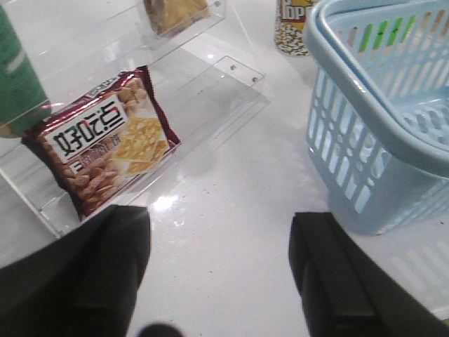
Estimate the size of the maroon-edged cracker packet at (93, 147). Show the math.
Actual size ≈ 13.7 cm
Opposite edges: (54, 175), (157, 104)
Size in the image = √((157 - 54)² + (175 - 104)²) = 125 px
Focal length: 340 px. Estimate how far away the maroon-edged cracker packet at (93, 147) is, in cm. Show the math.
Distance = focal length · actual size / size in the image = 340 · 13.7 / 125 = 37.3 cm
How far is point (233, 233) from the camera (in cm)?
39.8
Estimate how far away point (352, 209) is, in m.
0.39
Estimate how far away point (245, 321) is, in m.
0.34
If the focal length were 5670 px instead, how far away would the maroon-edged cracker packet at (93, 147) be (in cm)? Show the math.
Distance = focal length · actual size / size in the image = 5670 · 13.7 / 125 = 621.4 cm
